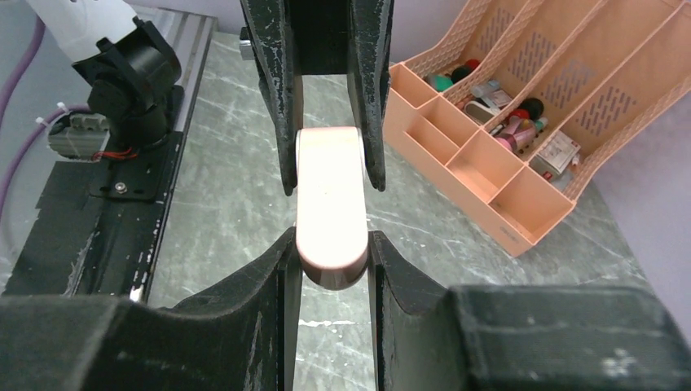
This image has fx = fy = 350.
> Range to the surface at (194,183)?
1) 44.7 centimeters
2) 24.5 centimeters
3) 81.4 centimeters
1
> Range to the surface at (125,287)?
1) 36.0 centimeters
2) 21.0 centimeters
1
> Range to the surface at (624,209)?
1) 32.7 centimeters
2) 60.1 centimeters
2
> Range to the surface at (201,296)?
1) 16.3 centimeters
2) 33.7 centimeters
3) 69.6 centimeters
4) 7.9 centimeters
4
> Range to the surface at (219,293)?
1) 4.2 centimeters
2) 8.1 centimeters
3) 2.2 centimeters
2
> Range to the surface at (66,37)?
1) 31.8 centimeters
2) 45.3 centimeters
1
